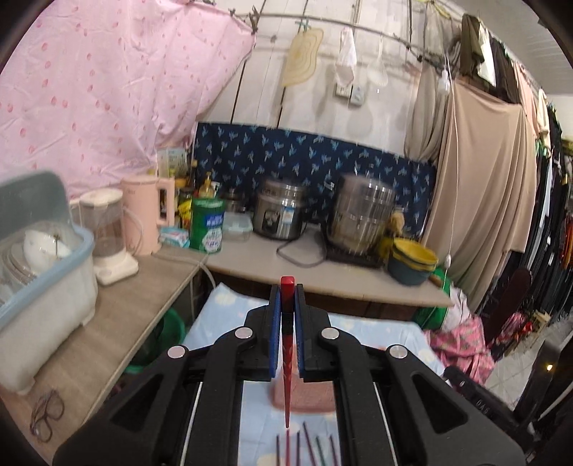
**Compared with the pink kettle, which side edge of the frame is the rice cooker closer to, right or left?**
Right.

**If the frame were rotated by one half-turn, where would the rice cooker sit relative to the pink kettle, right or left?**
Left.

